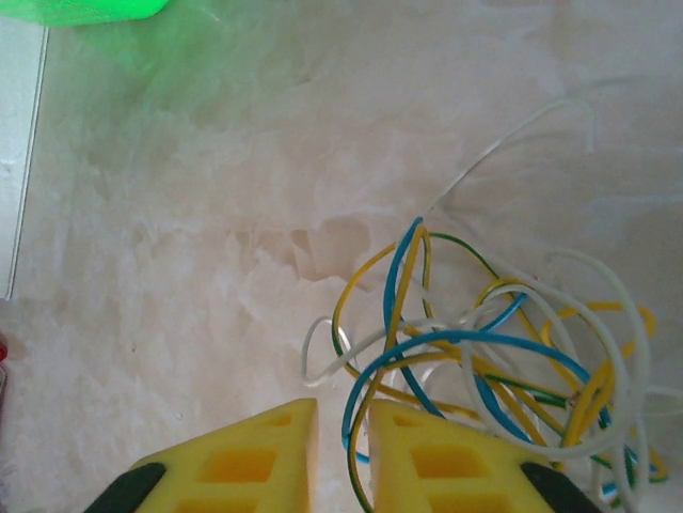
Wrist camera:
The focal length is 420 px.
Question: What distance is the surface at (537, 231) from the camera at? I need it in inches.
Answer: Approx. 4.8 in

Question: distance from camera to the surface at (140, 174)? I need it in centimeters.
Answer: Approx. 25.8 cm

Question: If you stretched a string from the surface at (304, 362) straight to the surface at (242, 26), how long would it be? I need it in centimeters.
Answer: Approx. 16.7 cm

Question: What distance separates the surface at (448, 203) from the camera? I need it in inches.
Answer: Approx. 5.5 in

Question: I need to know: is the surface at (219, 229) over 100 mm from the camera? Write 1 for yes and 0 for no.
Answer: 1

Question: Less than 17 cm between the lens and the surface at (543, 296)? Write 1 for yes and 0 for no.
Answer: 1

